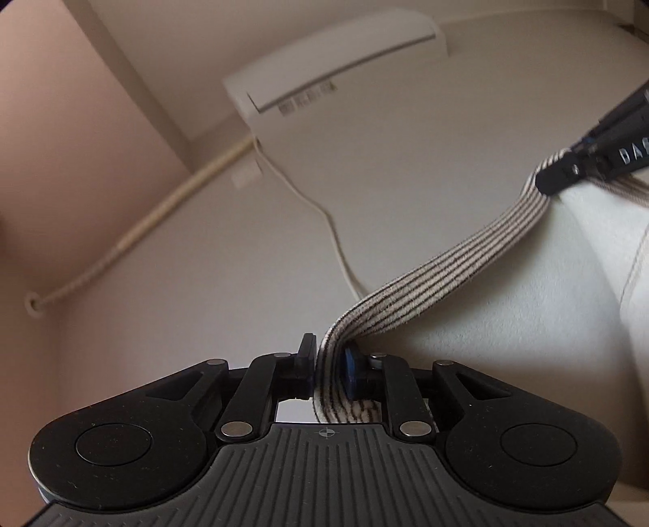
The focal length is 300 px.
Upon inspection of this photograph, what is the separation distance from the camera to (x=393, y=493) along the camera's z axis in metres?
0.04

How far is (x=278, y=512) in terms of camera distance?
0.04 m

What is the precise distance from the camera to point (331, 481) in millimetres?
48

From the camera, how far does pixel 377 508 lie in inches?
1.60

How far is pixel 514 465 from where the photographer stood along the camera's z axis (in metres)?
0.04

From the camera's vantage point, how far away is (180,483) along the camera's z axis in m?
0.04

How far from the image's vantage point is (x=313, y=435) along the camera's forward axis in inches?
2.44

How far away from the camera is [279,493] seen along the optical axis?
44 mm
